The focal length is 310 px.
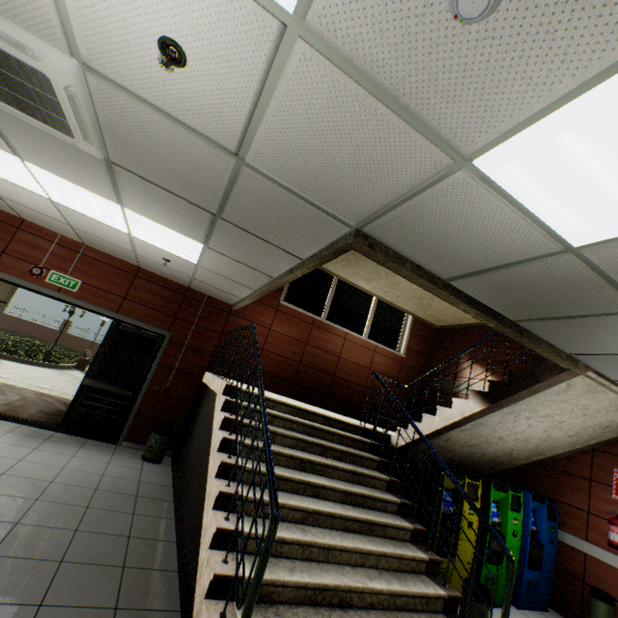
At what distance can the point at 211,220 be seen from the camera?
10.4 ft

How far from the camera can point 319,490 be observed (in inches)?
143

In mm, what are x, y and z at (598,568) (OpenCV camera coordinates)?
(4420, 3963, 4723)

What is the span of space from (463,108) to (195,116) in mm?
1491

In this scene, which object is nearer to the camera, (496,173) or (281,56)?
(281,56)

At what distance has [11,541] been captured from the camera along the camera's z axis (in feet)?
8.79

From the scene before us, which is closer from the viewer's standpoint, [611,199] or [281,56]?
[281,56]

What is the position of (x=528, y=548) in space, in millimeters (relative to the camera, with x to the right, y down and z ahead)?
(3388, 3701, 4766)

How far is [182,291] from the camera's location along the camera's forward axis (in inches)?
259

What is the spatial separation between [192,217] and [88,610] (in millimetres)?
3355

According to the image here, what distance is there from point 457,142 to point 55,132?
2.93 m

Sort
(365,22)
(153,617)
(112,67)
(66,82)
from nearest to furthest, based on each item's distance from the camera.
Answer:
(365,22) → (112,67) → (66,82) → (153,617)

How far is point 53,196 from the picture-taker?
3982 mm

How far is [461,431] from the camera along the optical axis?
5004mm

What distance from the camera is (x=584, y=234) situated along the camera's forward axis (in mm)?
1785

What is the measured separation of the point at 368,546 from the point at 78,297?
6186 millimetres

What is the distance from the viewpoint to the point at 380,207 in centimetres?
213

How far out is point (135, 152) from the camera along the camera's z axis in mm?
2441

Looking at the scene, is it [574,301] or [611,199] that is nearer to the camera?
[611,199]

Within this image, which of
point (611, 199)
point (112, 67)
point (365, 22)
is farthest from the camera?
point (112, 67)

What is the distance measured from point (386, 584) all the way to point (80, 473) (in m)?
4.12

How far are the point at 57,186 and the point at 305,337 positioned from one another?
5394 mm

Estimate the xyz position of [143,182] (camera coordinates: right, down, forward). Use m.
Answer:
(-1.54, -1.17, 2.88)
